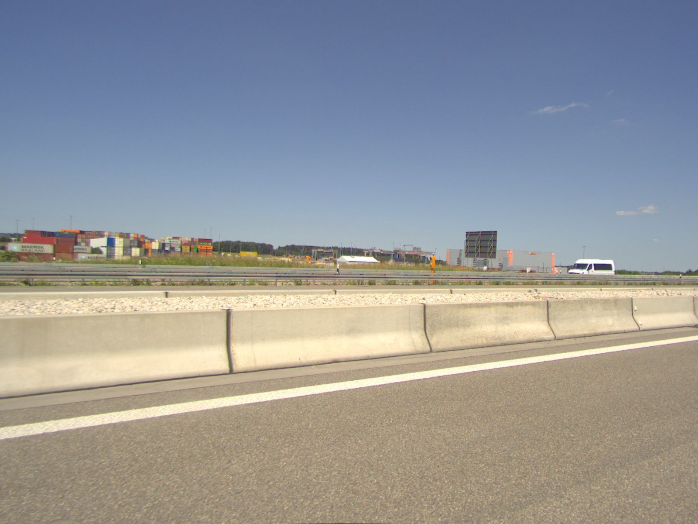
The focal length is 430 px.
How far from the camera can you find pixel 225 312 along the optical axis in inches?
231

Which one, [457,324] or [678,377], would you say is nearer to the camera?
[678,377]

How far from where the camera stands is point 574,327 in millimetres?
9780

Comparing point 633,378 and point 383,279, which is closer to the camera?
point 633,378

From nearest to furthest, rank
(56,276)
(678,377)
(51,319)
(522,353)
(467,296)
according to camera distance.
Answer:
(51,319)
(678,377)
(522,353)
(467,296)
(56,276)

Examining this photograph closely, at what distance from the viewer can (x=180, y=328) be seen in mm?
5523

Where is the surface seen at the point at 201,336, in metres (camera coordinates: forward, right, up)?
(5.67, -1.95, -0.95)

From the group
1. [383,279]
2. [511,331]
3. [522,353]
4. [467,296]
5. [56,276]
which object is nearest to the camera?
[522,353]

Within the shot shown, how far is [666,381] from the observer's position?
578cm

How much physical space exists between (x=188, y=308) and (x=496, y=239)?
172 feet

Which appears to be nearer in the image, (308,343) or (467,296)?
(308,343)

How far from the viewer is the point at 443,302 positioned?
26.1 ft

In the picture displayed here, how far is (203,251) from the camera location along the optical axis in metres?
38.8

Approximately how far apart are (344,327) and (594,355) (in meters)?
4.32

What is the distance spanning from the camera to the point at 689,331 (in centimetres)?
1037

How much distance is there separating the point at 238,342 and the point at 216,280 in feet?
63.5

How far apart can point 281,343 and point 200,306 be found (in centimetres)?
125

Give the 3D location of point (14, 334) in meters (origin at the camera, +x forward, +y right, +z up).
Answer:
(4.65, -3.65, -0.76)

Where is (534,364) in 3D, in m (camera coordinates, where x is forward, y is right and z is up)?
(6.55, 2.83, -1.50)

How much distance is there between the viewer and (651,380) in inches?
229

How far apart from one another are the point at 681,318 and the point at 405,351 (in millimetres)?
10150

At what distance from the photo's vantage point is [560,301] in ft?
32.1

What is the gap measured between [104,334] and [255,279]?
21247 millimetres
